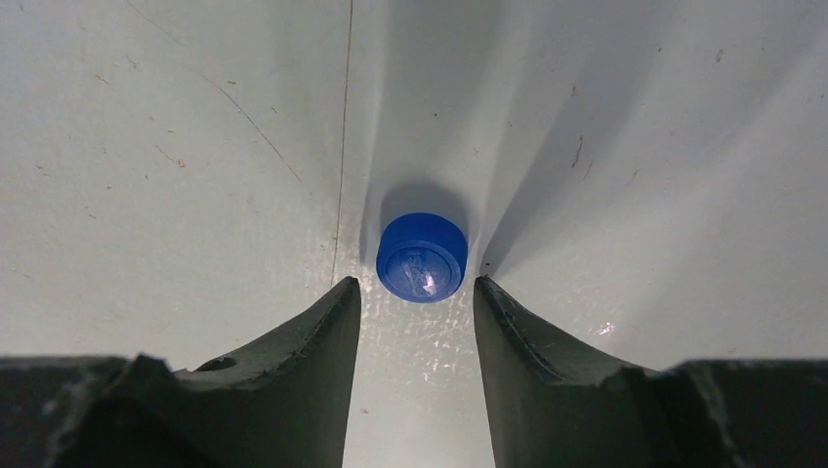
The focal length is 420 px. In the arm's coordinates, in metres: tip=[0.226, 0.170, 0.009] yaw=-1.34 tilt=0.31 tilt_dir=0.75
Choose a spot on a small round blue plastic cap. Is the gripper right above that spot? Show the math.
Small round blue plastic cap: pixel (424, 246)
Spot straight below the gripper: (415, 285)
Error right in the image ~ 0.005 m
Error up in the image ~ 0.024 m
Image right, in the arm's axes = (cos(yaw), sin(yaw)) = (cos(-1.34), sin(-1.34)) = (0.229, -0.973)
Image up, in the arm's axes = (-sin(yaw), cos(yaw)) = (0.973, 0.229)
Move = error right * image right + error up * image up = 0.005 * (0.229, -0.973) + 0.024 * (0.973, 0.229) = (0.024, 0.001) m
Target = tip + move = (0.226, 0.170) + (0.024, 0.001) = (0.250, 0.171) m
Length of the move = sqrt(0.024**2 + 0.001**2) = 0.024 m
Lined up (within 0.02 m)? 0.024 >= 0.02, so no
